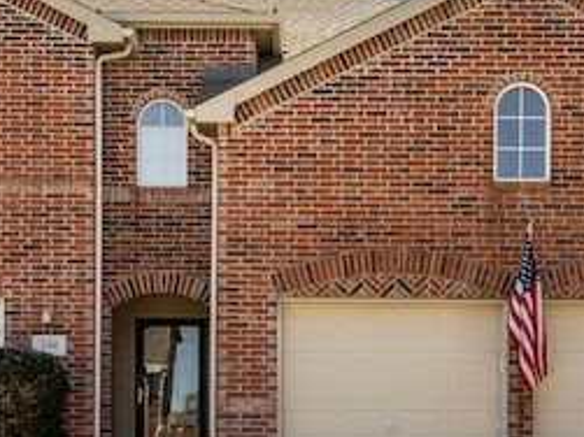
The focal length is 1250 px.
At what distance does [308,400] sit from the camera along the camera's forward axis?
1361 cm

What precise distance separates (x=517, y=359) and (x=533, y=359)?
30 centimetres

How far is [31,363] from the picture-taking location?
44.4 feet

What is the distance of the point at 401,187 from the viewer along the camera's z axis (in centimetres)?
1367

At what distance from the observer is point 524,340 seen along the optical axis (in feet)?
43.1

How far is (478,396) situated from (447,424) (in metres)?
0.45

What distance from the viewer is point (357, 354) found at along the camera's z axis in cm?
1363

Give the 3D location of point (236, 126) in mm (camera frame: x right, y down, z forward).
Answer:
(-612, -1002, 13664)

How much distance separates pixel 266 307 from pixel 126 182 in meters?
2.77

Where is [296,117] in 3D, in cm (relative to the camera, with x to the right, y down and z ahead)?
(5, -111, 1372)

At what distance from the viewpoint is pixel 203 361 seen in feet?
53.0

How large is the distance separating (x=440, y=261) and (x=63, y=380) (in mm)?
4439

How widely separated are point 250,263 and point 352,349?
1463 millimetres

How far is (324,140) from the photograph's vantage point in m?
13.7

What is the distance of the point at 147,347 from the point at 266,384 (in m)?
3.07

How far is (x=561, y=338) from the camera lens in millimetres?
13695

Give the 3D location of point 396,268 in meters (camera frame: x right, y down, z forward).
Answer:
(1.13, 0.54, 13.55)

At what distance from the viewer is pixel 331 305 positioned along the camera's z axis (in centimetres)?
1366
